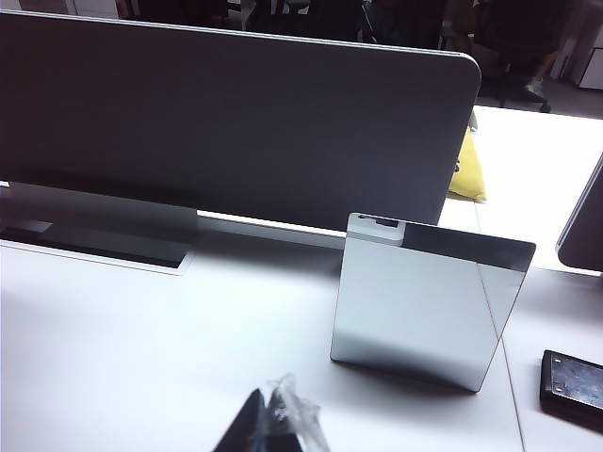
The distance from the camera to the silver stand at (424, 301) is 50.8 centimetres.
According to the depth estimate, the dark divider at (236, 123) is 68.6 centimetres from the camera.
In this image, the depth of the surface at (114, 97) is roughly 69.4 centimetres.
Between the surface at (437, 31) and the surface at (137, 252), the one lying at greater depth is the surface at (437, 31).
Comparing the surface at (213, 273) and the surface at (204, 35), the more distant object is the surface at (213, 273).
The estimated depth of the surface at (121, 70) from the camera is 66.4 centimetres.
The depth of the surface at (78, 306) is 64.8 centimetres.
